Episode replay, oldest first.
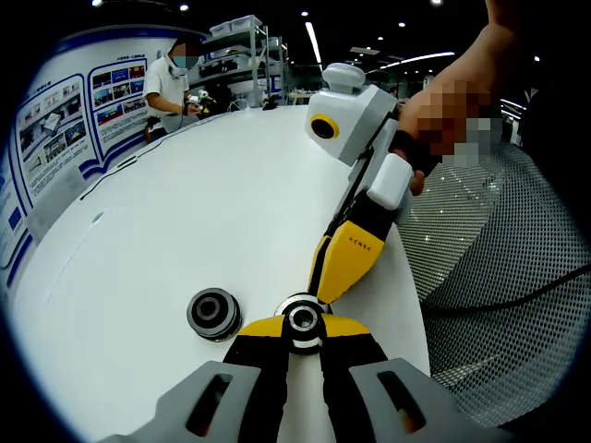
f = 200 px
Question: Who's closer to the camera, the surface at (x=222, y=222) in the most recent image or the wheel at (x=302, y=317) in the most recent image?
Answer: The wheel at (x=302, y=317) in the most recent image is closer to the camera.

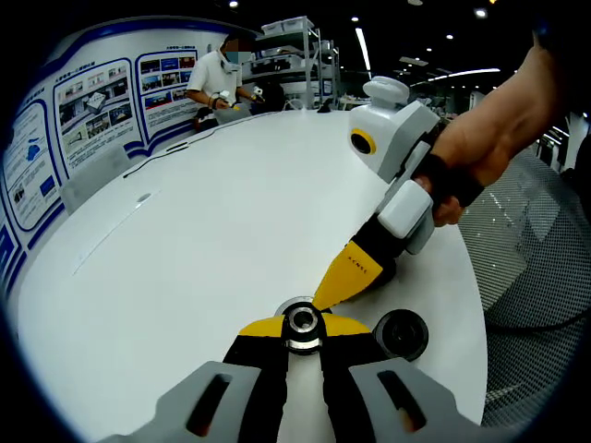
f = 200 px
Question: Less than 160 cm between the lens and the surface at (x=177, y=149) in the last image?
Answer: yes

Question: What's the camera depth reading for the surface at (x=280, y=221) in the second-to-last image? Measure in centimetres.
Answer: I'd estimate 23.3 cm.

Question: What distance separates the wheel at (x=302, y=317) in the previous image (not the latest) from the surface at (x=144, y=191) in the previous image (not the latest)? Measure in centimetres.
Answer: I get 44.0 cm.

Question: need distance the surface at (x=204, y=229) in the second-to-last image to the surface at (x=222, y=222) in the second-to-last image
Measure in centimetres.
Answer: Around 2.6 cm, point to point.

